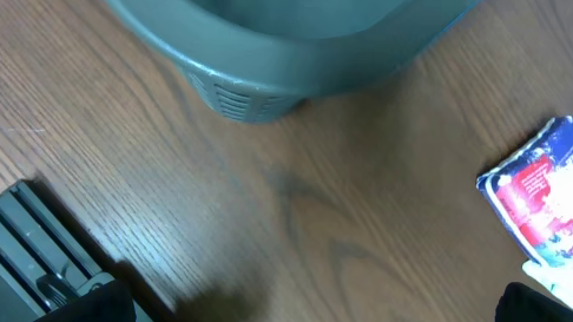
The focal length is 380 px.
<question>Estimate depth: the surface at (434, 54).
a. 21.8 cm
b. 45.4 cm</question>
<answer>b</answer>
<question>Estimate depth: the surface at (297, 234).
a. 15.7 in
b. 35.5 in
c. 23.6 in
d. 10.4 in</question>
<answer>a</answer>
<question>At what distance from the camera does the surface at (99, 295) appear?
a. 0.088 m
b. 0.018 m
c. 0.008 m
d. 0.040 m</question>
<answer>a</answer>
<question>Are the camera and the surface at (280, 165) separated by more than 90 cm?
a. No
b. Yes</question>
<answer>a</answer>
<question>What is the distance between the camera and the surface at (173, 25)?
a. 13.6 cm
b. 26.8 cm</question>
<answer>a</answer>
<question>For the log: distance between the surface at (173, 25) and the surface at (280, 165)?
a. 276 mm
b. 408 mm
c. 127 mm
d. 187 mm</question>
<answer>a</answer>
